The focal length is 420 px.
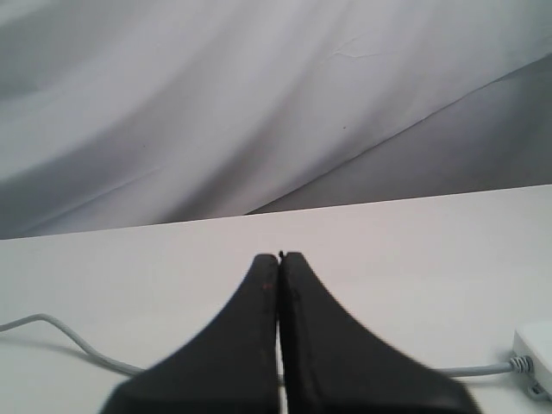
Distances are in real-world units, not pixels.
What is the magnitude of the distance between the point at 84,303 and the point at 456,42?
0.761 metres

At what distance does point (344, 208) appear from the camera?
697 millimetres

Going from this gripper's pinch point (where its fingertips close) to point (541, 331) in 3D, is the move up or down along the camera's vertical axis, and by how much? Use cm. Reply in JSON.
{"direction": "down", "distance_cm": 8.7}

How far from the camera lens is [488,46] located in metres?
0.814

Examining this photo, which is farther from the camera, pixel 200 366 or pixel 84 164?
pixel 84 164

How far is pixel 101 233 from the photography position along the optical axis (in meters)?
0.694

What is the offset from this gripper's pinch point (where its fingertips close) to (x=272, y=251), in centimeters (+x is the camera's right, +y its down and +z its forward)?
(-0.5, 5.6, 46.6)

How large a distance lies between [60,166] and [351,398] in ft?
2.681

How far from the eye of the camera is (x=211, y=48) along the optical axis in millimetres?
743

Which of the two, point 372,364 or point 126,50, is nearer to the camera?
point 372,364

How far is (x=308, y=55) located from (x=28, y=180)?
549mm

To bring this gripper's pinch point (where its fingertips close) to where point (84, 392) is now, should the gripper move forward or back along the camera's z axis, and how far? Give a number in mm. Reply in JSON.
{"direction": "forward", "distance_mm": 265}

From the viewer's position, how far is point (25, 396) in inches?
15.17

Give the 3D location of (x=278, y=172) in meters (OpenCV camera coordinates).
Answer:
(0.007, -0.030, 0.844)

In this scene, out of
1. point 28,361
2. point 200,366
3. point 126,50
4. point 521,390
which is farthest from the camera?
point 126,50

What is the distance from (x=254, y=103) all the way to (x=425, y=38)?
339 millimetres

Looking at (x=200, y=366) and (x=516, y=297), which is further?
(x=516, y=297)

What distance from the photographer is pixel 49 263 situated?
618 mm

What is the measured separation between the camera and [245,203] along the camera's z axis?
854mm

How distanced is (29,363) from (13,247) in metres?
0.315

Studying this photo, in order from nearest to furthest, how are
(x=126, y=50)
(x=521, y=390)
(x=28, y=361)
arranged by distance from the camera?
1. (x=521, y=390)
2. (x=28, y=361)
3. (x=126, y=50)

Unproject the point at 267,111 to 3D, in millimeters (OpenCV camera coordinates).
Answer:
(-13, -143, 798)

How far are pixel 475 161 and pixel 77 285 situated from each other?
2.561 ft

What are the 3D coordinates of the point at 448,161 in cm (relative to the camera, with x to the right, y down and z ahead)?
(36.2, -5.4, 89.1)

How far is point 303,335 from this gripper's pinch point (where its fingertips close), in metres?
0.045

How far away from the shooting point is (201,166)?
2.664 feet

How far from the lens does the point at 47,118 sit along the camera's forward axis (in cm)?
73.5
